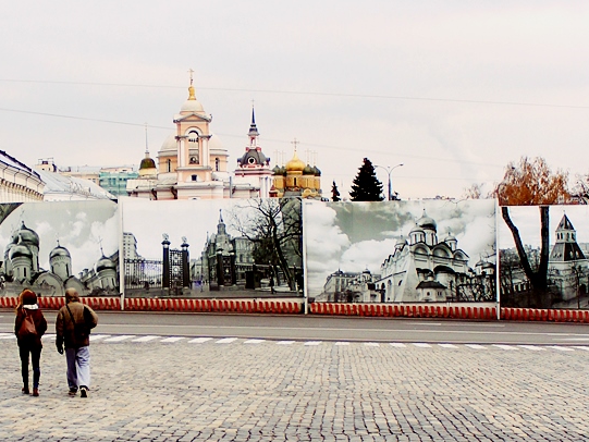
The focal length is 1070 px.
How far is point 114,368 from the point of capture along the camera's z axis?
63.4ft

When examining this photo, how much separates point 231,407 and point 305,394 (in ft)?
6.55

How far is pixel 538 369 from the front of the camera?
67.4 ft

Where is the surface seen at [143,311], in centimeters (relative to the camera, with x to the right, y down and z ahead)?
(-614, 369, 4310)

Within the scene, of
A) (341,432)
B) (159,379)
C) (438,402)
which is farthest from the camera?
(159,379)

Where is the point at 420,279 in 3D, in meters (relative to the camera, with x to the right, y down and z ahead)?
(4.88, 2.25, 41.60)

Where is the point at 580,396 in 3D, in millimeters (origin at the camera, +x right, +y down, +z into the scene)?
(4169, 2561, 15802)

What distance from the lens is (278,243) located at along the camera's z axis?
43047mm

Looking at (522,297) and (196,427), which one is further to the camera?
(522,297)

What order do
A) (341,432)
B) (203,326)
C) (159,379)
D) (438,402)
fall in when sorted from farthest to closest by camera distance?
(203,326) > (159,379) > (438,402) > (341,432)

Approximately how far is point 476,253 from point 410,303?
10.3ft

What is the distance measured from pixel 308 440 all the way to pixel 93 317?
195 inches

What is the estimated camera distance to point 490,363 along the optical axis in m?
21.9

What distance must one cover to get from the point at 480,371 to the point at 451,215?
22165mm

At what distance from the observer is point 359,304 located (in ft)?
138

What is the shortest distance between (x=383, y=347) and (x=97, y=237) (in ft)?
69.9

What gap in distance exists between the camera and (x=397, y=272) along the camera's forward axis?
1647 inches

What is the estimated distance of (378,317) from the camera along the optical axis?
41313 mm

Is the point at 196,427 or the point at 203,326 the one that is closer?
the point at 196,427

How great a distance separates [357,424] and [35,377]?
4.89m

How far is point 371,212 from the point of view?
4214cm

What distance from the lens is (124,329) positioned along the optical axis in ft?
104

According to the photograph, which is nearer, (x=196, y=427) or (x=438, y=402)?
(x=196, y=427)
